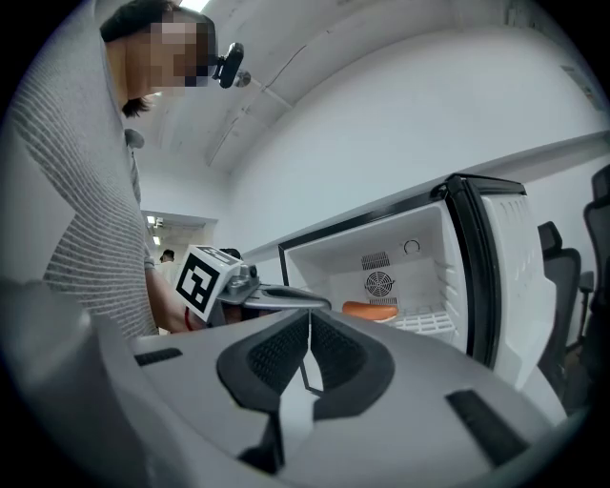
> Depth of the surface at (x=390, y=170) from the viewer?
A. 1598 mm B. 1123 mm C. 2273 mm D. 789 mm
D. 789 mm
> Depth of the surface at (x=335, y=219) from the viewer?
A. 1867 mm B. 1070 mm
B. 1070 mm
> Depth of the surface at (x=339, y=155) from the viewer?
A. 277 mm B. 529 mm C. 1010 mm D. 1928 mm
C. 1010 mm
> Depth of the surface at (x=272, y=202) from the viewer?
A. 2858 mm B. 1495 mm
B. 1495 mm
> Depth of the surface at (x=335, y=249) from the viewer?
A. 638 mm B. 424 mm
B. 424 mm
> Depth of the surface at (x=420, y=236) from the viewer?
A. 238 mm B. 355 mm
B. 355 mm
